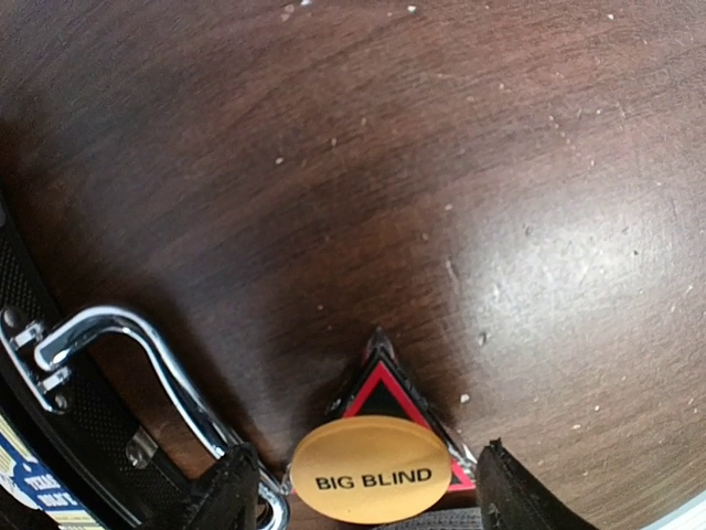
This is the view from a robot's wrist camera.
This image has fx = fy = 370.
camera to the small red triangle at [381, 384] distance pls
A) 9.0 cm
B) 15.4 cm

A) 9.0 cm

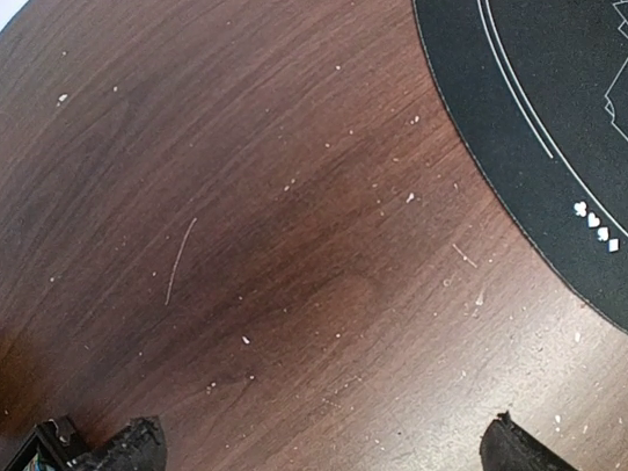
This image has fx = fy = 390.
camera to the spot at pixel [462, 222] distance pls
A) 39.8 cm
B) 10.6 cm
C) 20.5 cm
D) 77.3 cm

C) 20.5 cm

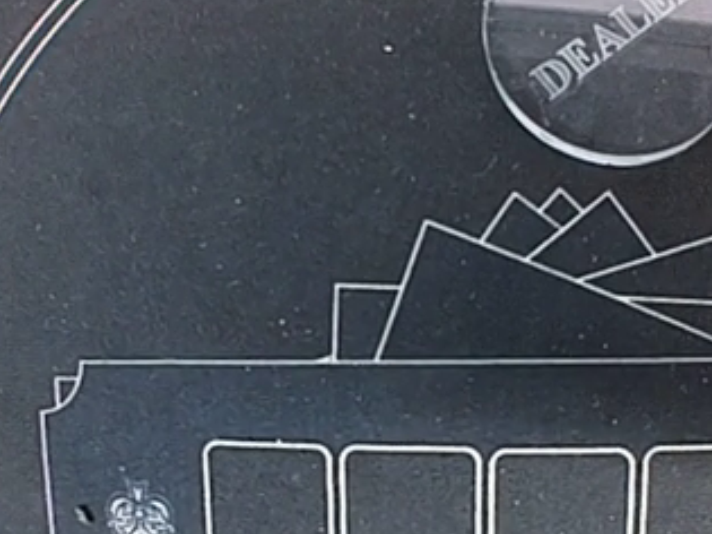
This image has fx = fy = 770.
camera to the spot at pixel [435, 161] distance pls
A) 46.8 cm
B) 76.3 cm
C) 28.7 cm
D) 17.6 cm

D) 17.6 cm

